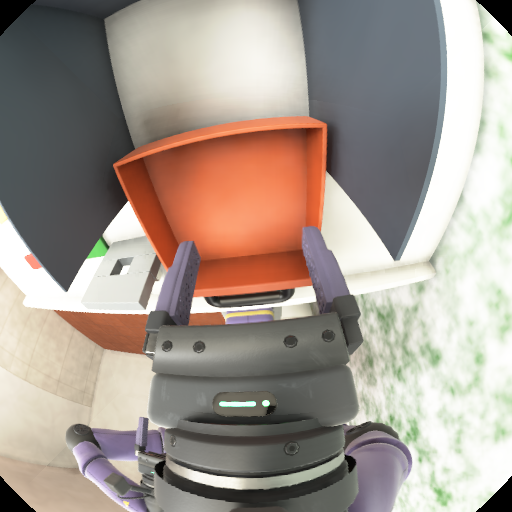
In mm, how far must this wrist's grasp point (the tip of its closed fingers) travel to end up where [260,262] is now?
85

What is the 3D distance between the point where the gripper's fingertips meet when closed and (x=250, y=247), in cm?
8.5

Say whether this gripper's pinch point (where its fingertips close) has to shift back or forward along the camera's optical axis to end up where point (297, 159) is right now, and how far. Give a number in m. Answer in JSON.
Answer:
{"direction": "forward", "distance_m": 0.019}

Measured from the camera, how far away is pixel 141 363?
2.745 meters

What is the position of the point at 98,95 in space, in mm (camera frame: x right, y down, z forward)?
(-122, -125, 88)

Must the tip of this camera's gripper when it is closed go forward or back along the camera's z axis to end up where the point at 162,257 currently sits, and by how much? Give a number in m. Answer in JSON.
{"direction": "forward", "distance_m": 0.039}

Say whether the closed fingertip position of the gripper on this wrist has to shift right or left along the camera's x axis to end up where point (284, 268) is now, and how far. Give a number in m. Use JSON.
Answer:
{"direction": "right", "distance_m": 0.033}

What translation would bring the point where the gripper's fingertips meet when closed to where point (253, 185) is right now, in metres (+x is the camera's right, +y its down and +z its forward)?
(0.003, -0.051, 0.035)

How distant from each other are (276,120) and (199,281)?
0.538 feet

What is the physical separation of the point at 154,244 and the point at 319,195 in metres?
0.136

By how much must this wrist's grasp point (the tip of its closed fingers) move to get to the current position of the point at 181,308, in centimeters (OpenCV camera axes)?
(-3.2, 3.4, -3.6)

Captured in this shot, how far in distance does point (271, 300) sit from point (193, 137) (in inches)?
7.18

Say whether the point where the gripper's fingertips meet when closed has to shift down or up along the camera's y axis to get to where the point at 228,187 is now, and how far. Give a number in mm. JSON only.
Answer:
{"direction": "up", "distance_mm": 50}

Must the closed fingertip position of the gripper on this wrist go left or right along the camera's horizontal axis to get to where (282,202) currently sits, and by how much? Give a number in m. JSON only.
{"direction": "right", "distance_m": 0.029}

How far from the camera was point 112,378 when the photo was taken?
2.502 meters

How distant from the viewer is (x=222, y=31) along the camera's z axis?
0.087 meters

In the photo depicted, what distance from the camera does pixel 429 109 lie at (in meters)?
0.032

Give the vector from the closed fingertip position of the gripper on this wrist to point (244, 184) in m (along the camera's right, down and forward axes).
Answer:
(-0.005, -0.052, 0.034)

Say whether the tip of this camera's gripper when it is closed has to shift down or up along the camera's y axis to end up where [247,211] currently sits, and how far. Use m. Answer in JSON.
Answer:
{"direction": "up", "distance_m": 0.033}

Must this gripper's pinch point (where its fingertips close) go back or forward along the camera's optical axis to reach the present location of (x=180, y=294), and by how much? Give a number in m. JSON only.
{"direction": "back", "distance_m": 0.033}
